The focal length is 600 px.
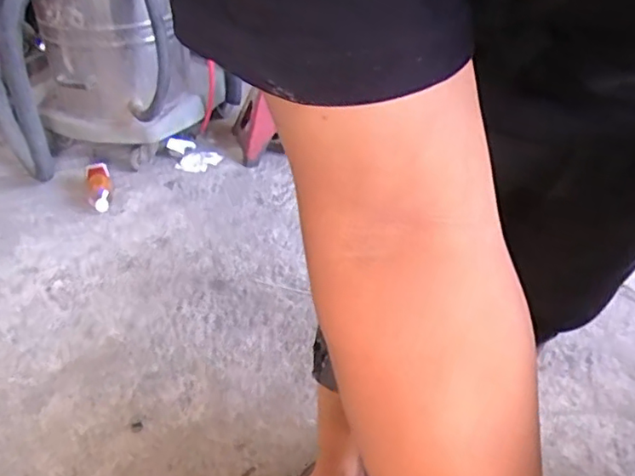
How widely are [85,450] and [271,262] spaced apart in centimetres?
60.1

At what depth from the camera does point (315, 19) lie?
212 millimetres

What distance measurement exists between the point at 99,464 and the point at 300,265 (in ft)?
2.115

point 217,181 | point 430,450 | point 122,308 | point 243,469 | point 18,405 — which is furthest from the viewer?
point 217,181

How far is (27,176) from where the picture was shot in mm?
1757

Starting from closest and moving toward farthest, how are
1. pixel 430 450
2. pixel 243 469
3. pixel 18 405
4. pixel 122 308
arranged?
pixel 430 450, pixel 243 469, pixel 18 405, pixel 122 308

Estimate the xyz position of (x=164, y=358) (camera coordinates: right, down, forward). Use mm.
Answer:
(-309, 244, 1206)

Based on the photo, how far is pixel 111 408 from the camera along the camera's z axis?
1100 mm

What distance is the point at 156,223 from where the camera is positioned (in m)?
1.564

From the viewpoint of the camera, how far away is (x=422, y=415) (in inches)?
9.64

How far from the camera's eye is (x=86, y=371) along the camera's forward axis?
1169 mm

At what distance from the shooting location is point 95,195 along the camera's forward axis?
162.6 cm

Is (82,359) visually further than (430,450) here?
Yes

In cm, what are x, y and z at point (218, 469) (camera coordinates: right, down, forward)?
(-16.9, 39.5, 101.4)

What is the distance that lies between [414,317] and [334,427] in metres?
0.648

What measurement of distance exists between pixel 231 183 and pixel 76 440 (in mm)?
894

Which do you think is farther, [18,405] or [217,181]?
[217,181]

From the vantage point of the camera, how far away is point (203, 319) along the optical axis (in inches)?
50.81

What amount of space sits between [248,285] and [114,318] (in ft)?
0.989

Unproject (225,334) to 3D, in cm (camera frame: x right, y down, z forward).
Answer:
(-19.2, 20.2, 124.8)

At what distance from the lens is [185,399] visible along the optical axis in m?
1.138

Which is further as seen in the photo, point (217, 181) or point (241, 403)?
point (217, 181)

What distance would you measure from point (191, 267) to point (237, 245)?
14.2cm
